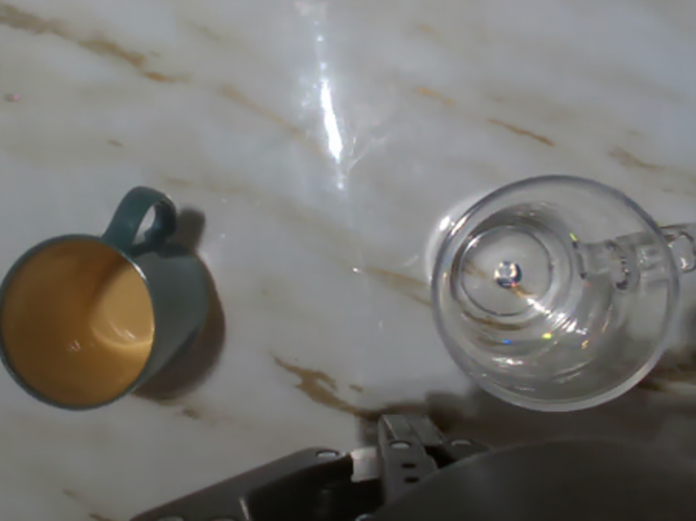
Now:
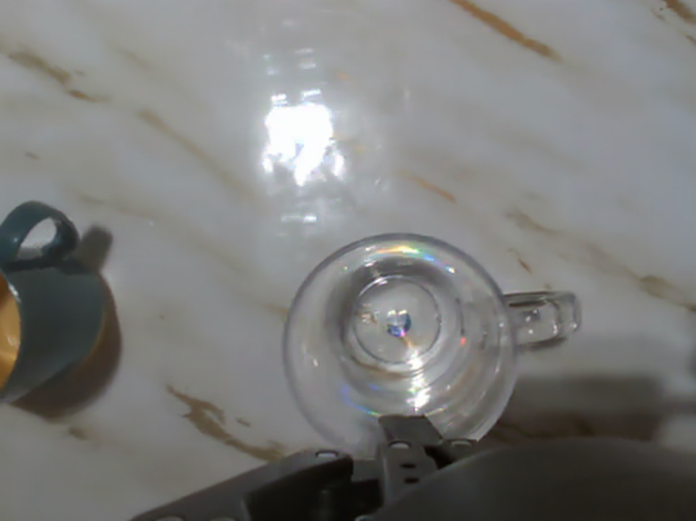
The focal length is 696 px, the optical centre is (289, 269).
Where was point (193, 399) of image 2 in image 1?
[304, 370]
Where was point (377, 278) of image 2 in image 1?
[484, 231]
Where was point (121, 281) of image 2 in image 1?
[218, 260]
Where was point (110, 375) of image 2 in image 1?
[216, 353]
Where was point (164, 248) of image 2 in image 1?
[258, 223]
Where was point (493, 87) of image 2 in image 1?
[583, 24]
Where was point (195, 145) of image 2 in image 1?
[279, 116]
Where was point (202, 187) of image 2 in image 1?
[291, 157]
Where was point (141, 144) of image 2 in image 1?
[224, 120]
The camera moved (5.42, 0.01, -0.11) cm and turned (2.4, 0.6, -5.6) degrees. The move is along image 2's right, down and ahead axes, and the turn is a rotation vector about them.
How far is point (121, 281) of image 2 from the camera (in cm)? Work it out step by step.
In image 1: (218, 260)
Lens distortion: small
Without the rotation = (218, 260) rotated by (-2.4, -0.6, 5.6) degrees = (210, 282)
Disparity in x = 210 - 121 = 89 px
Pixels from centre = 210 - 289 = -79 px
Depth = (focal length * move right - pixels from centre * move ahead) / disparity = (696 * 5.42 - (-79) * (-0.11)) / 89 = (3772.32 - 8.69) / 89 = 3763.63 / 89 = 42.3 cm
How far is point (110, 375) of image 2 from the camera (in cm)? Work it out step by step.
In image 1: (216, 353)
Lens distortion: small
Without the rotation = (216, 353) rotated by (-2.4, -0.6, 5.6) degrees = (199, 375)
Disparity in x = 199 - 110 = 89 px
Pixels from centre = 199 - 289 = -90 px
Depth = (focal length * move right - pixels from centre * move ahead) / disparity = (696 * 5.42 - (-90) * (-0.11)) / 89 = (3772.32 - 9.9) / 89 = 3762.42 / 89 = 42.3 cm
